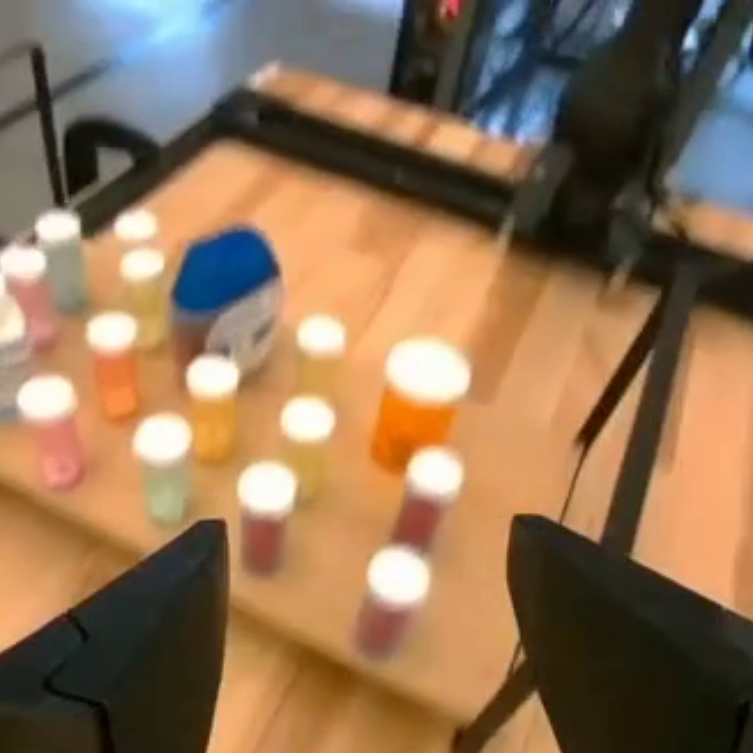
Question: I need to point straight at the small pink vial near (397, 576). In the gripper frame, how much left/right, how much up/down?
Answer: Right: 1 inch, then down: 4 inches

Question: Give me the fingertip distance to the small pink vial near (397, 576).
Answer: Roughly 8 inches

